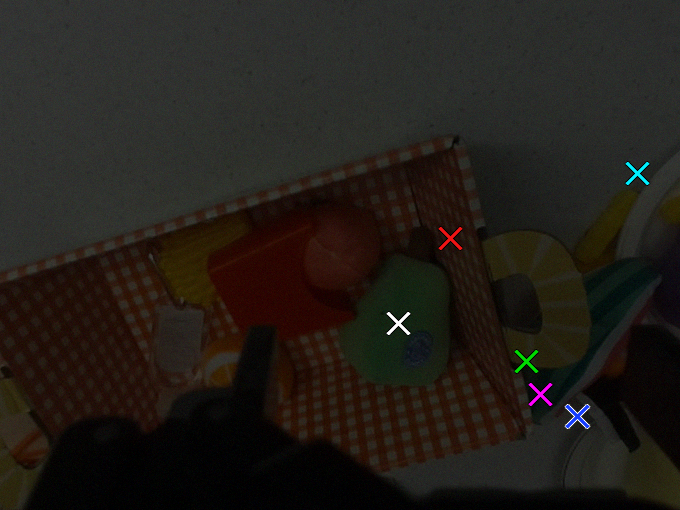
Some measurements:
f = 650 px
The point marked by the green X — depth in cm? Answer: That's 34.0 cm.
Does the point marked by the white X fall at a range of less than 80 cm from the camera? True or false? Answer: true
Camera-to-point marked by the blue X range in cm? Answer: About 47.5 cm.
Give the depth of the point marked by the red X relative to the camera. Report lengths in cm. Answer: The point marked by the red X sits about 35.9 cm away.
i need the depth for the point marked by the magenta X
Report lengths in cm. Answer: Approximately 39.0 cm.
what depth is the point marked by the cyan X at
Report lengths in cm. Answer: It's roughly 40.5 cm from the lens.
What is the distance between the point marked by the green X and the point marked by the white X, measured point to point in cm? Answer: It's about 7.7 cm.
